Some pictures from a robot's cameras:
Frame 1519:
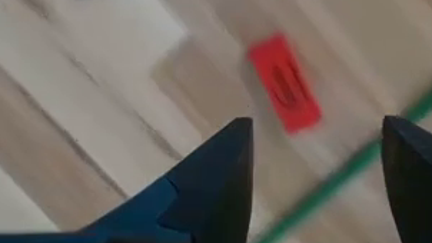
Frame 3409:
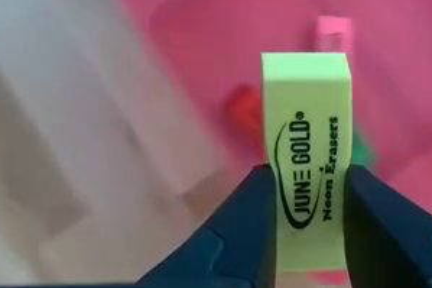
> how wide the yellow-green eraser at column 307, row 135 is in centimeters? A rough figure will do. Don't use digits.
two centimetres
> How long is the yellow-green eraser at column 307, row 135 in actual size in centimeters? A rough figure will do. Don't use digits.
five centimetres
